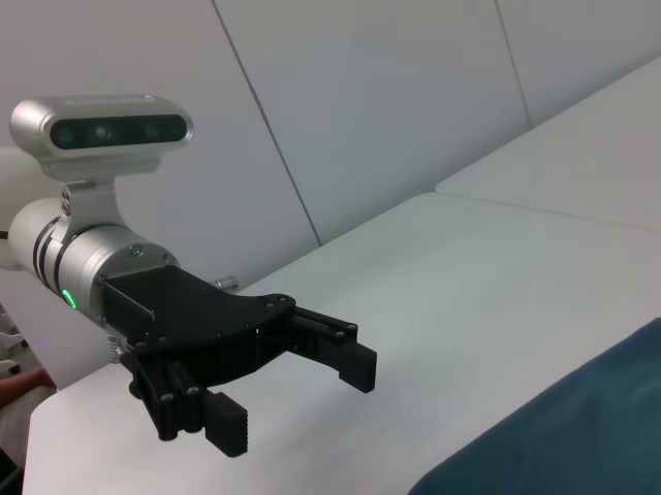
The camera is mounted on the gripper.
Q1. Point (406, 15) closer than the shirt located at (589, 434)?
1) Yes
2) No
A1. 2)

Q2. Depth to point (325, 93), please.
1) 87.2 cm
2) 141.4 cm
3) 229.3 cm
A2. 1)

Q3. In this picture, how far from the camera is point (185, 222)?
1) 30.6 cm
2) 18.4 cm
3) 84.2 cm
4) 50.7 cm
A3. 3)

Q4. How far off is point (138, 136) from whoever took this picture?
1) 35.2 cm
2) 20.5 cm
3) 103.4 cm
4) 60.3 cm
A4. 1)

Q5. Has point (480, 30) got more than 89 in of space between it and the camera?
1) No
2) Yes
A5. 1)

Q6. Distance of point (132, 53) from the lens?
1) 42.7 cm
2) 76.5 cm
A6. 2)

